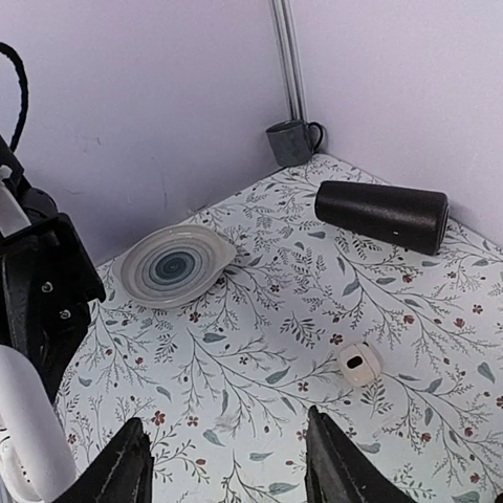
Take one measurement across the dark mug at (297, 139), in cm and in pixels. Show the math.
Actual span ~ 9.8 cm
Edge pixels: (291, 121), (305, 163)
Span in pixels = sqrt((305 - 291)**2 + (163 - 121)**2) = 44 px
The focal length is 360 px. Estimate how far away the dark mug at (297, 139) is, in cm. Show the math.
Depth = focal length * actual span / span in pixels = 360 * 9.8 / 44 = 80.2 cm
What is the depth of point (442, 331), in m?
0.402
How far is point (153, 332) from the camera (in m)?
0.517
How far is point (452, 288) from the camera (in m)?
0.444
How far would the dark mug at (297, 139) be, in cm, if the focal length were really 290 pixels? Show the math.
Depth = focal length * actual span / span in pixels = 290 * 9.8 / 44 = 64.6 cm
